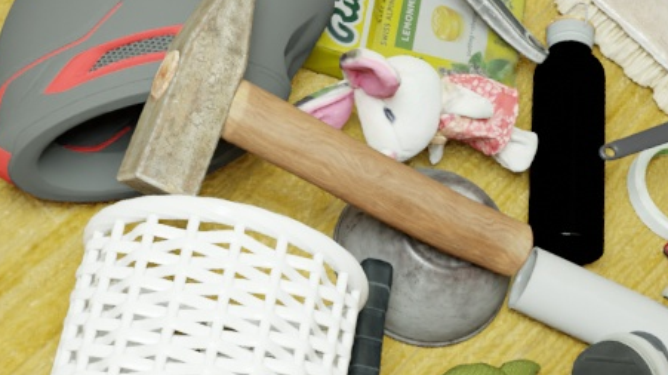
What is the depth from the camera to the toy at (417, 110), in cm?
103.6
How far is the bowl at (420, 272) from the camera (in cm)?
103.0
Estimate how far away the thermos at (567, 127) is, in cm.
111.7
